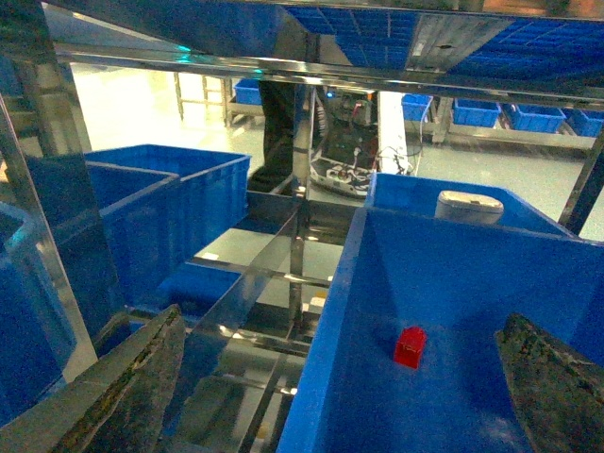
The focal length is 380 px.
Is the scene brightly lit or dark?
Brightly lit

In this wrist-cam shot, should you move up or down to point straight at the small red block @ (x=411, y=346)?
Down, in its own frame.

so is the small red block @ (x=411, y=346) left of the tool tip or what
(Y/N)
N

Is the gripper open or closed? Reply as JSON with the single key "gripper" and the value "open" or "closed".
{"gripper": "open"}

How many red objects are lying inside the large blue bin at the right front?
One

Ignoring left-right and up-down, how far ahead of the fingers along the gripper's pointing direction is the small red block @ (x=411, y=346)?
Around 27.0 cm forward.

